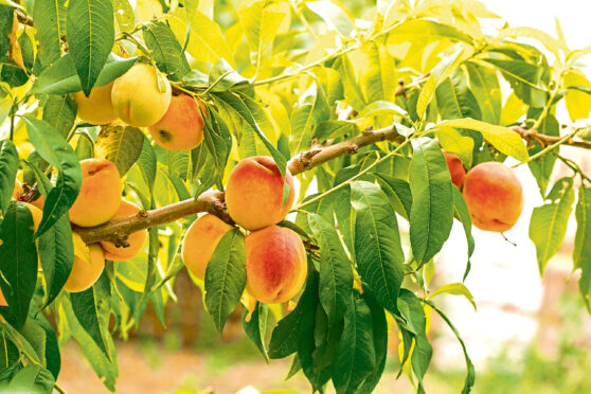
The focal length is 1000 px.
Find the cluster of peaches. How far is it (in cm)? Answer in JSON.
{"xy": [488, 193], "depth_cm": 105.8}
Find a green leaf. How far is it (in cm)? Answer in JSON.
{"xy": [377, 243], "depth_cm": 87.5}
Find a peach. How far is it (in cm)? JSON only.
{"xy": [274, 264], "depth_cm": 87.4}
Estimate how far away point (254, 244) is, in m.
0.897
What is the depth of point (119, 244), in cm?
90.2
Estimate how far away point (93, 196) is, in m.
0.875
